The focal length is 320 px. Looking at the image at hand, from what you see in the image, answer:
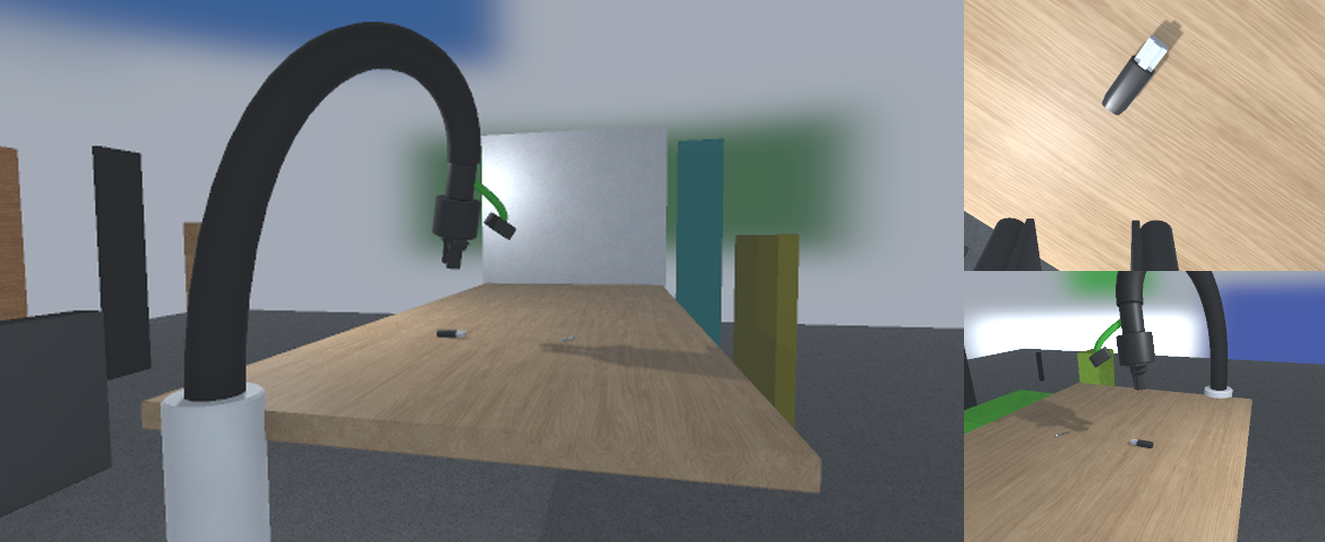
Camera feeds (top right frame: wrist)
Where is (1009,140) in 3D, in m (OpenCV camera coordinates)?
(-0.100, 0.004, 0.233)

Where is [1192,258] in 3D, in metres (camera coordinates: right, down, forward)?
(0.037, 0.096, 0.258)

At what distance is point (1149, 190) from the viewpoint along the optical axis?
9.11 inches

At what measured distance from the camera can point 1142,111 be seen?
0.656ft

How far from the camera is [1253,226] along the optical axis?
0.23 meters

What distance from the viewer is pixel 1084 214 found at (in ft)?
0.84

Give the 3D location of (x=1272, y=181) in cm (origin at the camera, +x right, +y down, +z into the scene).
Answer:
(7.8, 2.9, 20.8)

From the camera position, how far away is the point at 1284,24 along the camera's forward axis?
0.16m

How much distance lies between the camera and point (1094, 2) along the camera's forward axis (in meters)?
0.17

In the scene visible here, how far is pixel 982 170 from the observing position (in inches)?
10.05

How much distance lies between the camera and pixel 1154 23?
17.2 cm

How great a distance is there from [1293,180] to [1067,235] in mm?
181

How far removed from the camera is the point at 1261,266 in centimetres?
24.7
